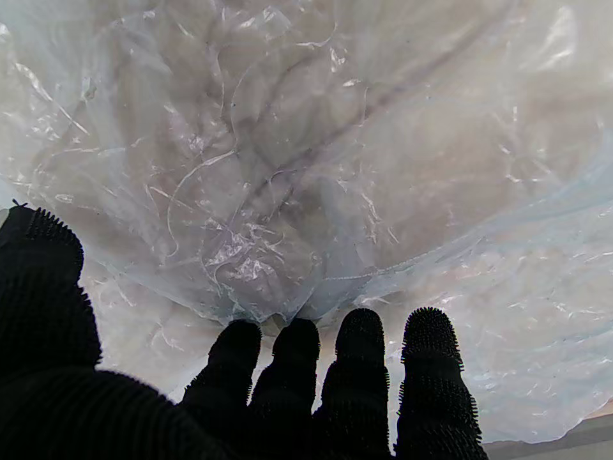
> Estimate how far from the lens the point at (2,167) is. (Unit: millimeters) A rough figure will do.
97 millimeters
> Measure how far the point at (560,21) and the point at (446,29) are from each other. (Unit: millimeters) A rough figure will do.
31 millimeters
> distance from camera to the point at (144,189)? (Unit: millimeters) A rough figure will do.
109 millimeters
